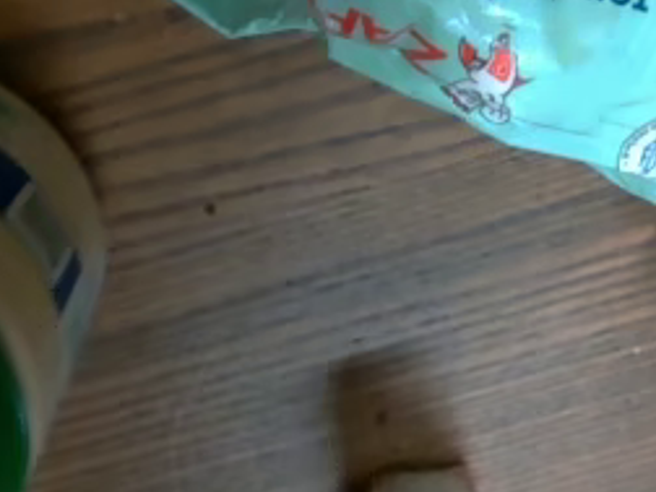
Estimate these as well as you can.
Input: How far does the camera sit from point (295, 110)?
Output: 0.165 m.
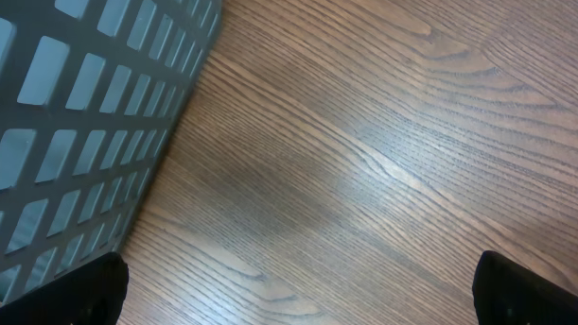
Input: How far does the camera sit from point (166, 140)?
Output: 0.283 m.
